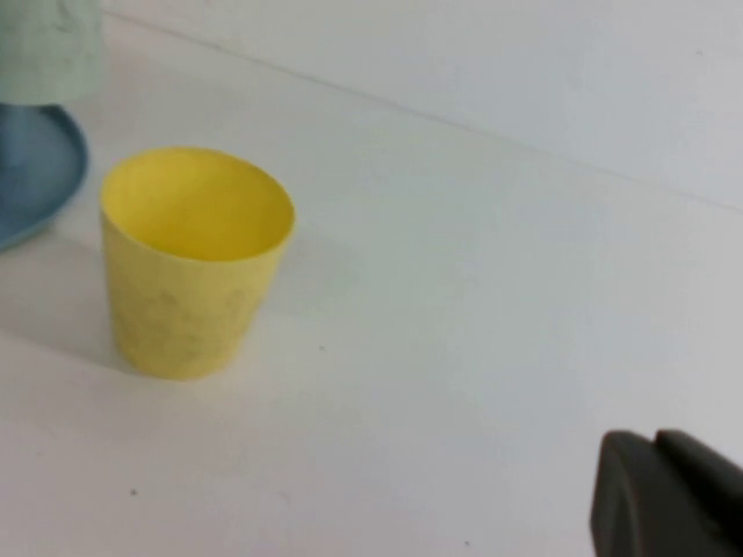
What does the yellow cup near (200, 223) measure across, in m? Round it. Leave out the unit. 0.07
